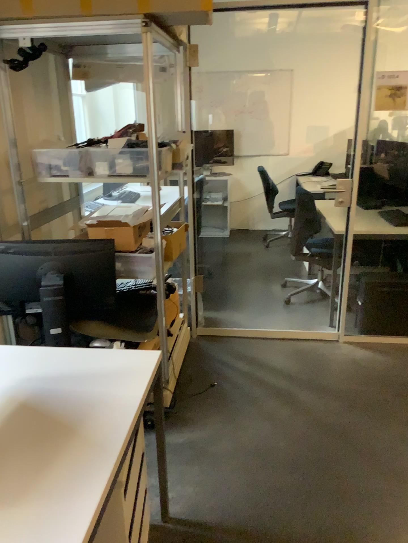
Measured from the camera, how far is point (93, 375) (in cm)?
139

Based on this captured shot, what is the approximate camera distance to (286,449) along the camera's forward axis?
2102 millimetres

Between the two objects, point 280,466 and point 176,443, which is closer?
point 280,466

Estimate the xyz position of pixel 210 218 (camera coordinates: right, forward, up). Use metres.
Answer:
(0.05, 2.99, 0.31)

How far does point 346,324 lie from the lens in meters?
3.06

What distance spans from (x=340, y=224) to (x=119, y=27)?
186cm

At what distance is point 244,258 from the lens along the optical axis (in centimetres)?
493

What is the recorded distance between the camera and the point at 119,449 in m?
1.08

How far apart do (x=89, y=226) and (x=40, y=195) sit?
43 centimetres

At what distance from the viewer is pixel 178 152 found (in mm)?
2482

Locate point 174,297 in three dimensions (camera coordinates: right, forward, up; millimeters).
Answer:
(-191, 2979, -208)

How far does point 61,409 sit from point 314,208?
2557 mm

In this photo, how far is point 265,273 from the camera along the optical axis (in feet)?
14.3

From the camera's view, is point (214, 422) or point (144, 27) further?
point (214, 422)

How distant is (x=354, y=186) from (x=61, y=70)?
1.85 metres

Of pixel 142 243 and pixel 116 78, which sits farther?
pixel 116 78

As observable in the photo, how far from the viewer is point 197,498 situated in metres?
1.84

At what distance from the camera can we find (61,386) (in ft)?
4.39

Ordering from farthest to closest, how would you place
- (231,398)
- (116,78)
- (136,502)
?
(116,78), (231,398), (136,502)

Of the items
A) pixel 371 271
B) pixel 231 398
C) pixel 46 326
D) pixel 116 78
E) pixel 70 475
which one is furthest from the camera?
pixel 371 271

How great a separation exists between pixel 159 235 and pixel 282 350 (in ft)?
3.95

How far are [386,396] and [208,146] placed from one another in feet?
5.92

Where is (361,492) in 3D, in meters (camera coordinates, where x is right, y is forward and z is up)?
(0.65, 1.85, -0.93)
